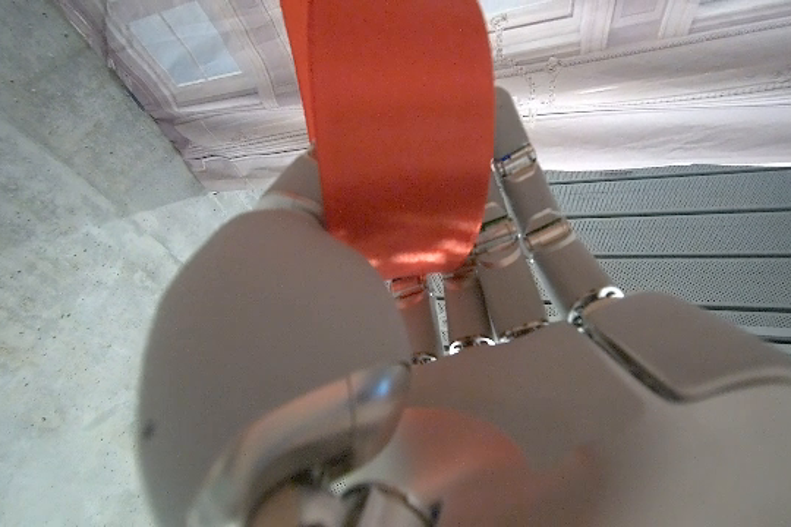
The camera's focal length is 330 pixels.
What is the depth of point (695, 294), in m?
1.156
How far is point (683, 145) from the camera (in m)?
0.529
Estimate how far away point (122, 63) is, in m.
0.653
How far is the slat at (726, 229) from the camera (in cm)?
118.3
